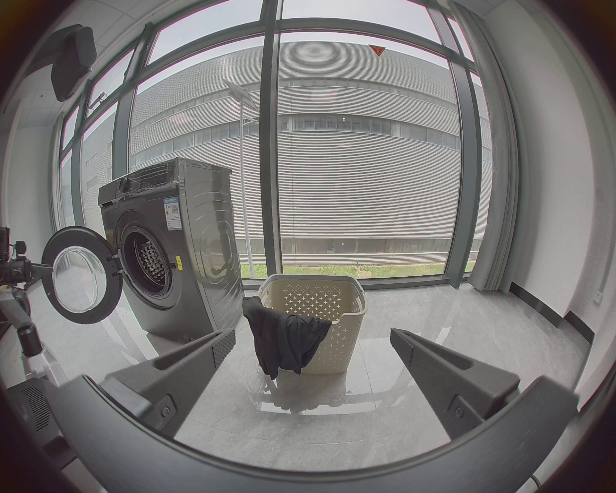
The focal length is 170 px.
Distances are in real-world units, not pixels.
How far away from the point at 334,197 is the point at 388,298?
2.616ft

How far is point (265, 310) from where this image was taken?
18.78 inches

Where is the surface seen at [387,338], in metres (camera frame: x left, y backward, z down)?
(-0.409, -0.747, 0.479)

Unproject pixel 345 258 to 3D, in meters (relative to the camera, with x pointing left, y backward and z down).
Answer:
(-0.272, -1.208, 0.089)

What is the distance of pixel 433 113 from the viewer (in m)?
0.84

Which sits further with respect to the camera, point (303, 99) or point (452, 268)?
point (452, 268)

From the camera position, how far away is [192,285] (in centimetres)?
53.7

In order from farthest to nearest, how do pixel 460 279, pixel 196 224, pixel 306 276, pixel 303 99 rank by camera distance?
pixel 460 279 > pixel 303 99 > pixel 306 276 > pixel 196 224

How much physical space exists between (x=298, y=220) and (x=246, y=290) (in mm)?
660

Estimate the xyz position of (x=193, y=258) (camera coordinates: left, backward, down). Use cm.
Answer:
(40.8, -51.8, 4.2)

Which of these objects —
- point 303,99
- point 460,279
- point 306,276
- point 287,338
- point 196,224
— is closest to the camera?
point 287,338

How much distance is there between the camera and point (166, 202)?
1.440 feet

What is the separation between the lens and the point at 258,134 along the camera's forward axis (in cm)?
92.9

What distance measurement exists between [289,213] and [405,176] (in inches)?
33.60

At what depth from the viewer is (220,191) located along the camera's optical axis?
27.30 inches

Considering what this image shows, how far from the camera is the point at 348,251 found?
1.19 m

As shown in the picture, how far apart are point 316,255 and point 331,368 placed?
2.498 feet

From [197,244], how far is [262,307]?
33.4 centimetres

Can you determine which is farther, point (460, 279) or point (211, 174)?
point (460, 279)

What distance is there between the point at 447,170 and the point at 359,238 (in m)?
0.90

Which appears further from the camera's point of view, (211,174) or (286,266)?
(286,266)

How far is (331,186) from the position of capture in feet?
3.43

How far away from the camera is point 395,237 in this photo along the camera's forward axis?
1.15m
